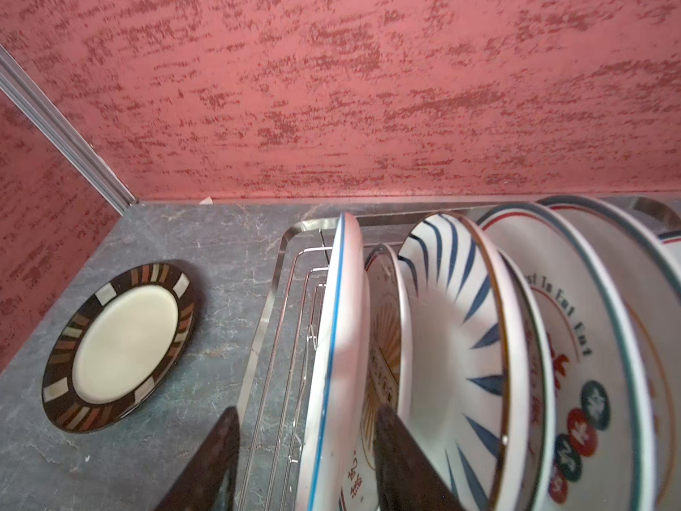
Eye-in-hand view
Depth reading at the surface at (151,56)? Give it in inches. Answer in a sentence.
The picture puts the surface at (151,56) at a depth of 14.9 inches.
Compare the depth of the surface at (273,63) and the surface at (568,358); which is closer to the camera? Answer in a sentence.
Between the surface at (273,63) and the surface at (568,358), the one closer to the camera is the surface at (568,358).
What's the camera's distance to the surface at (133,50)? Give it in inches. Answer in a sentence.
From the lens, the surface at (133,50) is about 14.8 inches away.
